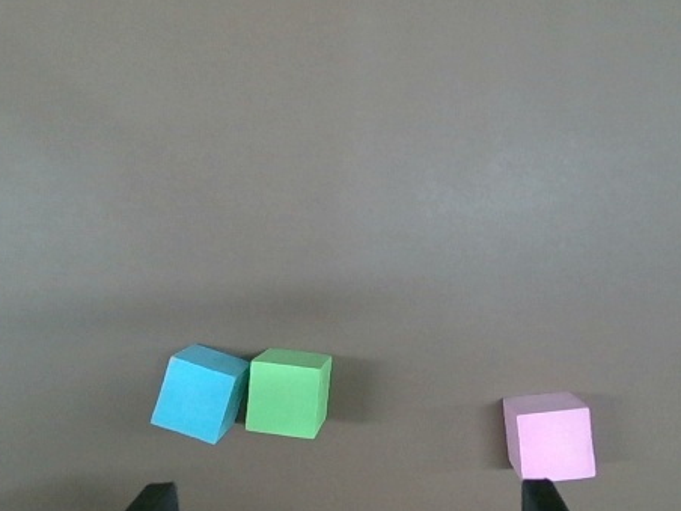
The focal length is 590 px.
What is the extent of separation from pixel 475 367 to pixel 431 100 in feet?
0.815

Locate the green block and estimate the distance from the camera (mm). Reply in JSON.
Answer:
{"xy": [288, 392], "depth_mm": 488}

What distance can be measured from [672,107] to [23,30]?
23.66 inches

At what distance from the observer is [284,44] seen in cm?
54.4

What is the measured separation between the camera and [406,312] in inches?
21.16

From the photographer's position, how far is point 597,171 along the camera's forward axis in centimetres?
51.5

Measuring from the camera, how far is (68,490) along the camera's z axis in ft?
1.890

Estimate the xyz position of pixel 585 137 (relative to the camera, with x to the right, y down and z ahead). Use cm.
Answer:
(22.3, -10.7, 51.5)

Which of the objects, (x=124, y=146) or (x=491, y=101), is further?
(x=124, y=146)

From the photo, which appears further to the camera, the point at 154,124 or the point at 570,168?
the point at 154,124

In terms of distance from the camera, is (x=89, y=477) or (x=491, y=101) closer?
(x=491, y=101)

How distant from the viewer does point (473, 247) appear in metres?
0.529

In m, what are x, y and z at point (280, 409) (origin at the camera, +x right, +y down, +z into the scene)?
(-0.049, 0.129, 0.489)

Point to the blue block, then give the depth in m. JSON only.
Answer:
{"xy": [198, 392], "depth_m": 0.498}

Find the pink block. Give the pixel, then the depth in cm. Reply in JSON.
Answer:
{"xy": [555, 436], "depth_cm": 46.7}

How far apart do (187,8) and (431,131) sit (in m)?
0.251

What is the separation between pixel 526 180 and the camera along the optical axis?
0.522 meters

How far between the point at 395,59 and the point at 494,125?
0.356 feet

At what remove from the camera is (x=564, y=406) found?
47.8 centimetres

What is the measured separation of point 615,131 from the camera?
512 millimetres
